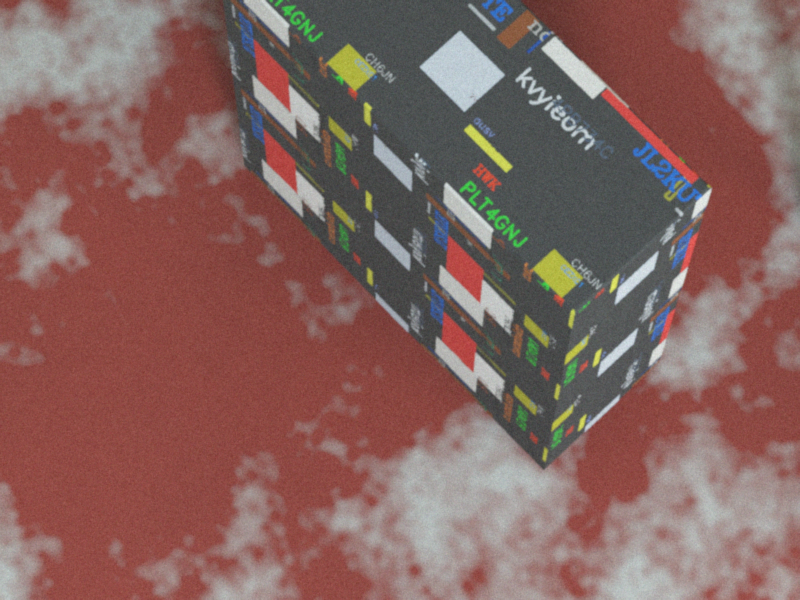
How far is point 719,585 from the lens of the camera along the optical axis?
1246 millimetres

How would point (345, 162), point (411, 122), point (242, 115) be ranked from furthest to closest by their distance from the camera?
point (242, 115) > point (345, 162) > point (411, 122)

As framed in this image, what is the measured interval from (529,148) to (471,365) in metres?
0.174

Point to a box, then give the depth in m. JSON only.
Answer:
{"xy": [474, 193], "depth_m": 1.061}

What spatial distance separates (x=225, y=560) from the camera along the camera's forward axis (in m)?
1.247

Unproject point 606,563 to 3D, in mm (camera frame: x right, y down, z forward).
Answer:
(75, 95, 1248)

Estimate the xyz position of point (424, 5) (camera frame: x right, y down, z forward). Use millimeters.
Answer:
(8, -92, 1077)

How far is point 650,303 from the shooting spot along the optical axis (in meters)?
1.146

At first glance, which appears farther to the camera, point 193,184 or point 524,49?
point 193,184

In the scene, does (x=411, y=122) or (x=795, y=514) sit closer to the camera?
(x=411, y=122)

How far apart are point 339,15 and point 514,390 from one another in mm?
180

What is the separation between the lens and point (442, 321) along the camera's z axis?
1208mm

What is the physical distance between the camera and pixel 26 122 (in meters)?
1.292

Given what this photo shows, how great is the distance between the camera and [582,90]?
1070mm

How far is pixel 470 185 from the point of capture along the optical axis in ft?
3.482

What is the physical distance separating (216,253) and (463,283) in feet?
0.544

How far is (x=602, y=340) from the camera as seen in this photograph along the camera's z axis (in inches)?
44.45

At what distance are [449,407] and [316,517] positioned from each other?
0.064m
